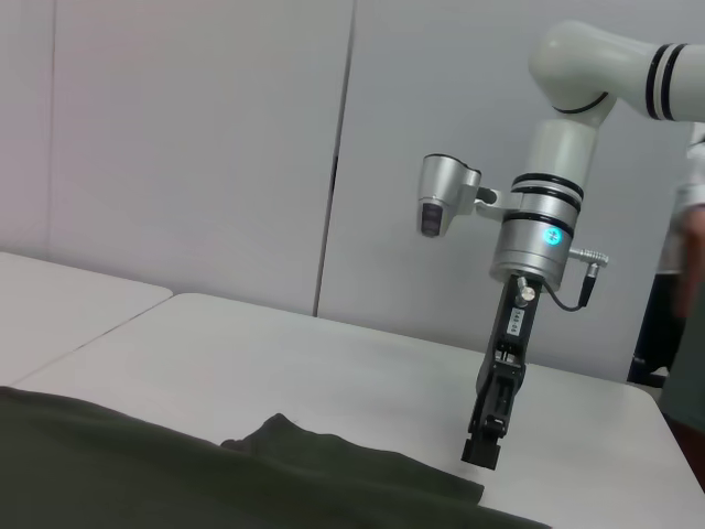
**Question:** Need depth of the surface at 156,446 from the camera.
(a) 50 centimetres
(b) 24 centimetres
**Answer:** (a)

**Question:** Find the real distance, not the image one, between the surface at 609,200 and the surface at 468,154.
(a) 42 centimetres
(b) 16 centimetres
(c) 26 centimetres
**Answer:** (b)

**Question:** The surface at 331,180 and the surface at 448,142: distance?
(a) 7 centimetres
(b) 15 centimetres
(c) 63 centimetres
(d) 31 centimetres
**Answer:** (b)

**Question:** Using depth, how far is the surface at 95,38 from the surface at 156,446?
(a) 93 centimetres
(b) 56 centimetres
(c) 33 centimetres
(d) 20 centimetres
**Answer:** (b)

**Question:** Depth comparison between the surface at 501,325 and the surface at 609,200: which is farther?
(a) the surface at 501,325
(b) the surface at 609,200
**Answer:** (b)

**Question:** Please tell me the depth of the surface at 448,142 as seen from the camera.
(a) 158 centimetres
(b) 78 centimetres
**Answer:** (b)

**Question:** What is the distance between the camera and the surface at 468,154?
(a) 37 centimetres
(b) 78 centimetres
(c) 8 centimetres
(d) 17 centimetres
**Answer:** (b)

